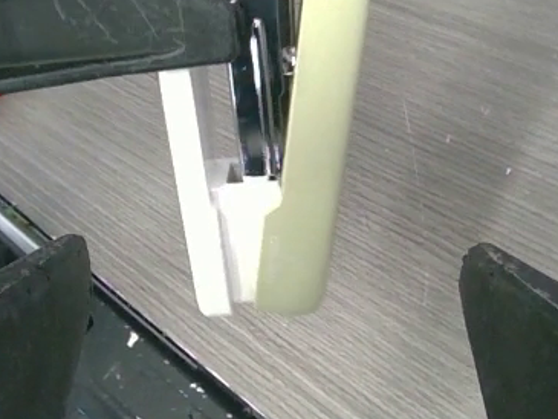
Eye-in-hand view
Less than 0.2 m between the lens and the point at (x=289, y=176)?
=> Yes.
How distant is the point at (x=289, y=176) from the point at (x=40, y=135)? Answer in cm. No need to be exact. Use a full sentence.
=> The point at (x=289, y=176) lies at a distance from the point at (x=40, y=135) of about 37 cm.
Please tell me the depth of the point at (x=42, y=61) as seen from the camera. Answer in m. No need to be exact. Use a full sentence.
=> Measured from the camera, the point at (x=42, y=61) is 0.15 m away.
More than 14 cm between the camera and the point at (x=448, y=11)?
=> Yes.
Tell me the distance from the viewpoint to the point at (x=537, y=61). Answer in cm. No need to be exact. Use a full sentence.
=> Measured from the camera, the point at (x=537, y=61) is 32 cm away.
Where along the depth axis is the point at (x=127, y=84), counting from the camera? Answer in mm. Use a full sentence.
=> Relative to the camera, the point at (x=127, y=84) sits at a depth of 448 mm.
